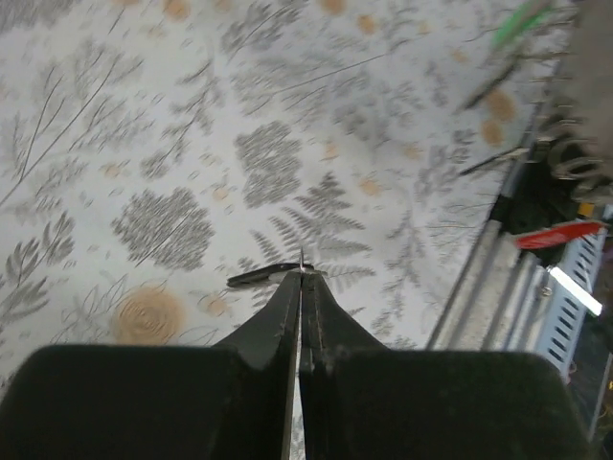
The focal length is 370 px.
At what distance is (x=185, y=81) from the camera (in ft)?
0.922

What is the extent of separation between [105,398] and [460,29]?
0.473 m

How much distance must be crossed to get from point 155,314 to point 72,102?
6.13 inches

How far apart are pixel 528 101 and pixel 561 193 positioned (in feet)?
0.375

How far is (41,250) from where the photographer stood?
0.224m

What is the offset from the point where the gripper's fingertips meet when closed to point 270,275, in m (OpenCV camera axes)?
(-0.023, 0.010, 0.117)

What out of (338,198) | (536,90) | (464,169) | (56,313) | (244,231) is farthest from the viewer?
(536,90)

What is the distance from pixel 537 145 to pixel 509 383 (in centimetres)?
43.2

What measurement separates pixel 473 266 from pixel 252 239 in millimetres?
196

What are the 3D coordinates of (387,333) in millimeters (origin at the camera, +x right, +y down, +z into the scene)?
(60, 76, 285)

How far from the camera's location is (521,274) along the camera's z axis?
34.2 cm

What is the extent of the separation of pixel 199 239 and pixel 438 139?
0.236 meters

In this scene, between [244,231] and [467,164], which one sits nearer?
[244,231]

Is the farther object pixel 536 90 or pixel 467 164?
pixel 536 90

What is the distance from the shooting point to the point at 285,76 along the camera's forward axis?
1.022 ft

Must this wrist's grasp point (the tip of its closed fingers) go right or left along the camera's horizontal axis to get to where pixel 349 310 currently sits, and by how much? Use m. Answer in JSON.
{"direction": "right", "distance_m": 0.034}

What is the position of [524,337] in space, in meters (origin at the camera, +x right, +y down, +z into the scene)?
(0.190, 0.090, 0.324)

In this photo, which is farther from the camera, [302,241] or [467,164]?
[467,164]

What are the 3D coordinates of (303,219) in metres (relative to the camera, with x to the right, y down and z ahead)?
(-0.004, -0.012, 0.285)

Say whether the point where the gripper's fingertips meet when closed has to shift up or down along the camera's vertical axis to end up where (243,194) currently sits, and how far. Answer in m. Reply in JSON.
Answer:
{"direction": "up", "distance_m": 0.049}

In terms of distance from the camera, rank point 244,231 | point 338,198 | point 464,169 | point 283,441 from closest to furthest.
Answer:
point 283,441 < point 244,231 < point 338,198 < point 464,169

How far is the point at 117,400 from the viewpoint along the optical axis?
3.1 cm

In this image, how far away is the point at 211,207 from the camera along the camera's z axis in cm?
26.4

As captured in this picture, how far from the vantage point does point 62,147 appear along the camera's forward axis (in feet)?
0.795

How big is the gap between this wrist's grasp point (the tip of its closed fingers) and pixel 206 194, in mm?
143

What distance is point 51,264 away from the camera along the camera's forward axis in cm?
22.4

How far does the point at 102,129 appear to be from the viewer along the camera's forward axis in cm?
25.3
